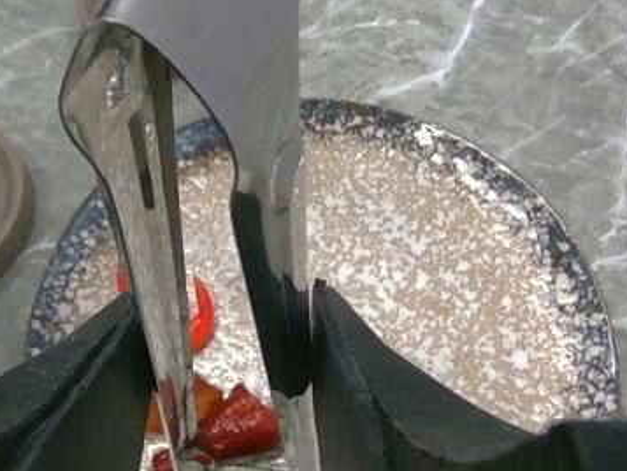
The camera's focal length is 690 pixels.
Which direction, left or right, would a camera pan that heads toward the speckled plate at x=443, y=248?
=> Right
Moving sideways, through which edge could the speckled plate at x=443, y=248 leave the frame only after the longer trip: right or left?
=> Left
